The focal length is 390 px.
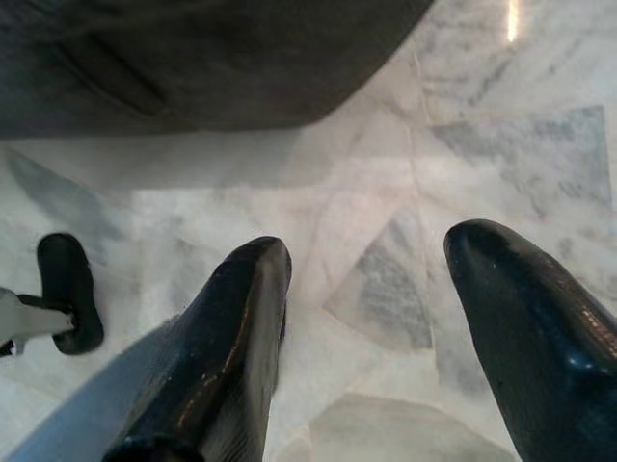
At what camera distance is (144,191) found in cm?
61.0

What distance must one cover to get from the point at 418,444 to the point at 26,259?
0.689 m

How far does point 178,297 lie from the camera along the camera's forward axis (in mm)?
622

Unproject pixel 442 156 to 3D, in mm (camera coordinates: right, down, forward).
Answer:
(211, -107, 612)

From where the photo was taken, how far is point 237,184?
0.613 metres

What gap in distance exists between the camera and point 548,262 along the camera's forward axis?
0.226ft

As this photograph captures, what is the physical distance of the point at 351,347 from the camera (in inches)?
24.40

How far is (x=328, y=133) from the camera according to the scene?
0.609 metres

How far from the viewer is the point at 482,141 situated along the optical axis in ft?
2.007

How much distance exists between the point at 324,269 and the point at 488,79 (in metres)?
0.390

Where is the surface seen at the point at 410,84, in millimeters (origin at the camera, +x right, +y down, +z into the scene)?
(158, -217, 605)

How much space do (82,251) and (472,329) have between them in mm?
653

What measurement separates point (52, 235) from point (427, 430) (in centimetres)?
66.6

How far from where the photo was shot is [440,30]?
1.973 feet

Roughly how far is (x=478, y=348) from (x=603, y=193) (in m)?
0.689

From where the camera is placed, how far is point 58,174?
0.607 meters

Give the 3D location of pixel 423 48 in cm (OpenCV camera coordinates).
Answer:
(17.8, -27.1, 60.3)

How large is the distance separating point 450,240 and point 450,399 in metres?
0.625
